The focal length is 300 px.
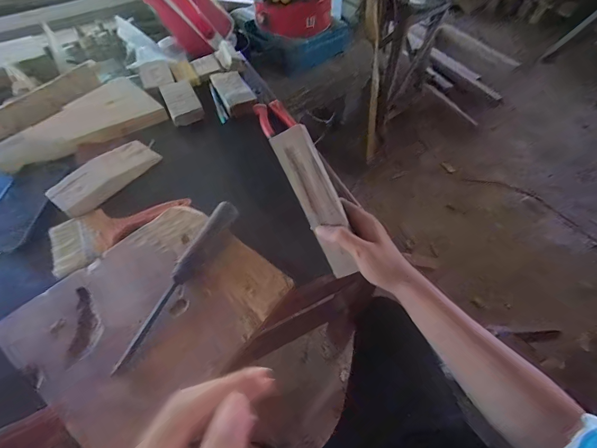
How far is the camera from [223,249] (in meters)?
0.402

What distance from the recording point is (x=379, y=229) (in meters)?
0.396

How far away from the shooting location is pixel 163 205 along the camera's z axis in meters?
0.462

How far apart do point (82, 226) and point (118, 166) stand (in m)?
0.109

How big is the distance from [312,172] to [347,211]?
0.079 meters

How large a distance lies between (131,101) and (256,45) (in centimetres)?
55.8

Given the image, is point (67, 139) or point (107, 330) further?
point (67, 139)

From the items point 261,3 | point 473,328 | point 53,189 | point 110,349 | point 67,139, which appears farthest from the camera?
point 261,3

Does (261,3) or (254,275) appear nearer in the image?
(254,275)

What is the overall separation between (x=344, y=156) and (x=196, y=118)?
2.155 feet

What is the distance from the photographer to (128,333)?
34.3 centimetres

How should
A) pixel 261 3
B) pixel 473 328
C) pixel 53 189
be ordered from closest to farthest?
1. pixel 473 328
2. pixel 53 189
3. pixel 261 3

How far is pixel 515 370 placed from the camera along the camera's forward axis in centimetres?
34.2

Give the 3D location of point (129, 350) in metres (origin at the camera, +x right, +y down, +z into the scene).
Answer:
(-0.184, 0.138, 0.332)

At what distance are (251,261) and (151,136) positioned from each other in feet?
1.119

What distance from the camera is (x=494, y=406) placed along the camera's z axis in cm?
34.7

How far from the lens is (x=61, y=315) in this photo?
351 millimetres

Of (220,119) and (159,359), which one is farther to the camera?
(220,119)

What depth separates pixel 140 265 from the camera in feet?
1.290

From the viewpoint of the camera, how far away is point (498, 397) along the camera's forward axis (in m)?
0.342

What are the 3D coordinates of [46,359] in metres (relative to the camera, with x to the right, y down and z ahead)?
(-0.267, 0.144, 0.322)

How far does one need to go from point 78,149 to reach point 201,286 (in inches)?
14.52

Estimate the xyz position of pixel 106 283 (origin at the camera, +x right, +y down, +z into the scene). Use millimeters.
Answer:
(-238, 73, 376)
